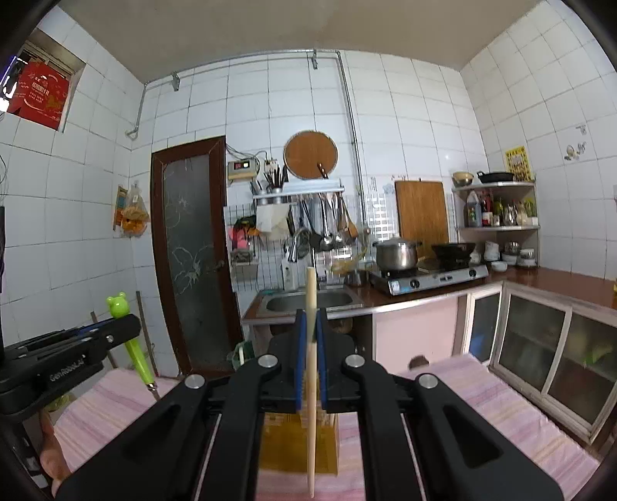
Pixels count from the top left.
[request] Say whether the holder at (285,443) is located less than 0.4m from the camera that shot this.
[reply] yes
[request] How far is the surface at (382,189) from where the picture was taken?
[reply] 1609mm from the camera.
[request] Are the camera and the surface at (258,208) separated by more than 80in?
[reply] no
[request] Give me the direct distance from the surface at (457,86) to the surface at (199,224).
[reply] Roughly 2713mm in a straight line.
